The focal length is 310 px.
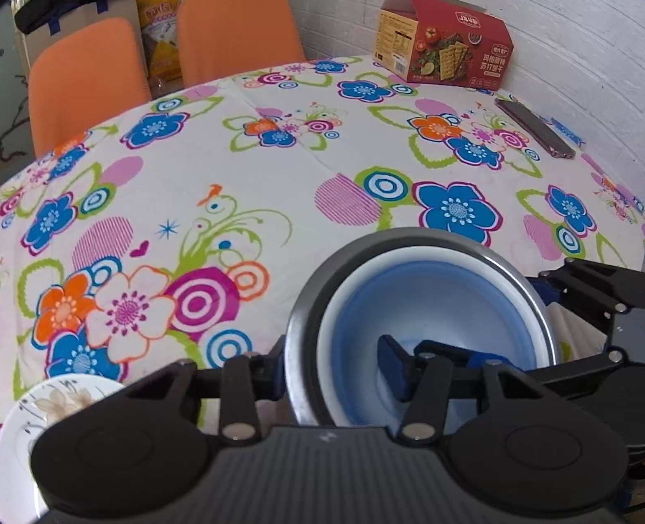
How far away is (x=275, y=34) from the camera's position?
0.710m

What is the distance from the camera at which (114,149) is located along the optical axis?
27.9 centimetres

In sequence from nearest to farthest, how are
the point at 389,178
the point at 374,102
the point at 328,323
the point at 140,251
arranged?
1. the point at 328,323
2. the point at 140,251
3. the point at 389,178
4. the point at 374,102

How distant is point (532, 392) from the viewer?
2.55 inches

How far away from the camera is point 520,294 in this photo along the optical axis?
0.132 meters

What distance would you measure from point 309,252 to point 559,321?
19.8 cm

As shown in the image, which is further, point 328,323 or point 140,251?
point 140,251

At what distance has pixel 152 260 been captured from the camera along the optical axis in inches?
7.68

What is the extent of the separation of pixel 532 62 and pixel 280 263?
590 mm

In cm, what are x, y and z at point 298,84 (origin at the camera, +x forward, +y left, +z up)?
(37.5, 3.5, 24.7)

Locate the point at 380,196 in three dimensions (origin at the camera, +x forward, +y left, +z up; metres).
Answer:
(0.244, -0.047, 0.054)

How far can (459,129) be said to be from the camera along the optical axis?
332mm

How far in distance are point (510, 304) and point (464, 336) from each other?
1.21 inches

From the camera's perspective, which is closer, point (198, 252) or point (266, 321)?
point (266, 321)

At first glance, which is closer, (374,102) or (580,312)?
(580,312)

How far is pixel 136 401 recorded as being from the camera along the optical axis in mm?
61

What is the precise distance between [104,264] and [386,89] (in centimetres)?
40.8

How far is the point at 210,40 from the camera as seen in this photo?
0.630 meters

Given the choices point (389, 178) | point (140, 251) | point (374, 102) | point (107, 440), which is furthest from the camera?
point (374, 102)

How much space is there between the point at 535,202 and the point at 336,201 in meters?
0.214

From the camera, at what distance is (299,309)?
12.5 cm

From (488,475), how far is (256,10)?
0.997 metres

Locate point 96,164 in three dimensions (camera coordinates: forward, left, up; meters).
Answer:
(0.263, 0.255, 0.111)
